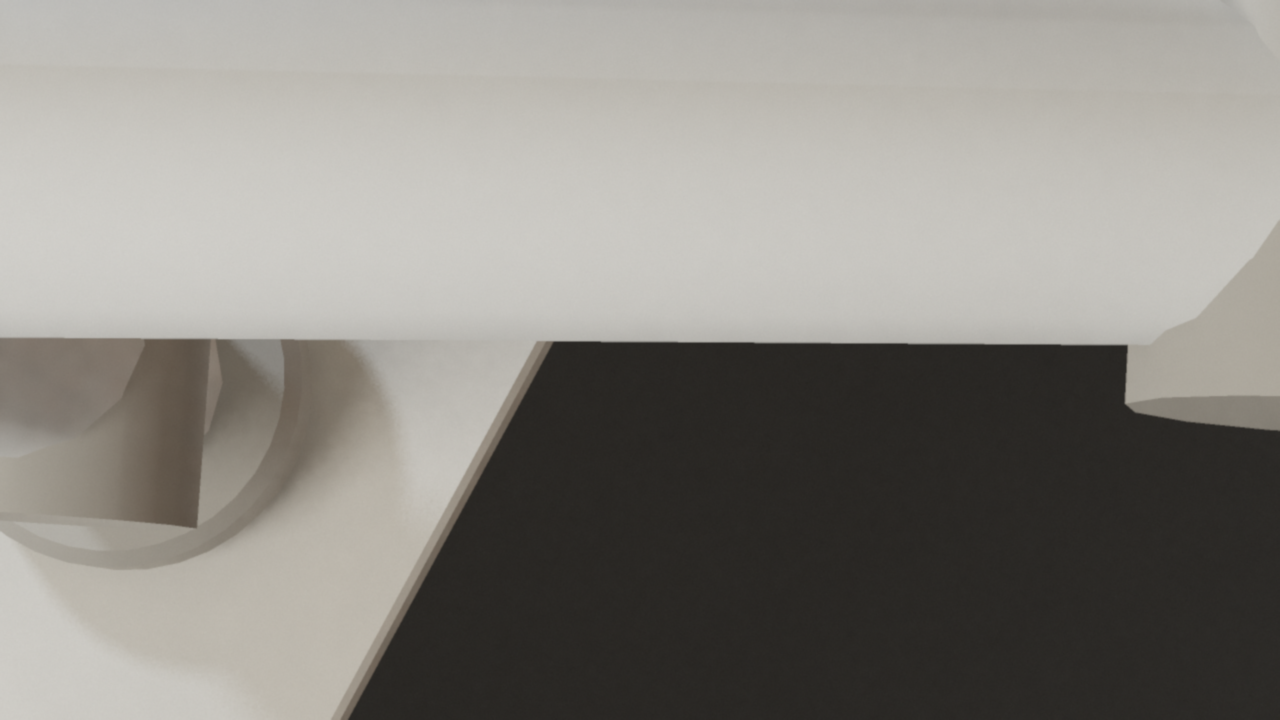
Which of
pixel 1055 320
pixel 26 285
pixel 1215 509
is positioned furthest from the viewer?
pixel 1215 509

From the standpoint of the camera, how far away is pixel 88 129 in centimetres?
47.0

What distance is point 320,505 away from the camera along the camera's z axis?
90.0 centimetres

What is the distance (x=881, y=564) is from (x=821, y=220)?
1214 mm

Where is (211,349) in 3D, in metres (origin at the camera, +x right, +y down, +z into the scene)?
(-0.104, -0.003, 0.856)

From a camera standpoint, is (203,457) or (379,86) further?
(203,457)

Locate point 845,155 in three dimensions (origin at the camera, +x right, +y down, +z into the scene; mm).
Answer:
(29, -29, 494)

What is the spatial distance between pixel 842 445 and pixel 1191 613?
0.19 m

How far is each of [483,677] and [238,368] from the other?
2.763 ft

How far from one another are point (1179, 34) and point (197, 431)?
319mm

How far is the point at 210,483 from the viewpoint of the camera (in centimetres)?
86.6

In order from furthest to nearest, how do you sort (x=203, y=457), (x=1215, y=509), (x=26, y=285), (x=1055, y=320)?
(x=1215, y=509) → (x=203, y=457) → (x=1055, y=320) → (x=26, y=285)

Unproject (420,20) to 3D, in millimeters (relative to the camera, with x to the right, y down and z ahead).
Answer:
(-30, -47, 486)

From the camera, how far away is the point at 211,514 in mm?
865

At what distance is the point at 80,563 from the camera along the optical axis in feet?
2.85

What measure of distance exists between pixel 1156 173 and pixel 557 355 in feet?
3.97

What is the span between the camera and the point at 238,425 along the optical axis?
867 millimetres

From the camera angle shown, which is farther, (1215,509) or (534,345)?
(1215,509)

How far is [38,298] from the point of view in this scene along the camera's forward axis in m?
0.48

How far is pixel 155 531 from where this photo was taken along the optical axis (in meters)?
0.86

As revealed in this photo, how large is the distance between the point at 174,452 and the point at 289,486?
14.3 cm

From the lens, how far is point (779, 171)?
492 millimetres

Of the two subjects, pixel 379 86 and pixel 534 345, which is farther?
pixel 534 345
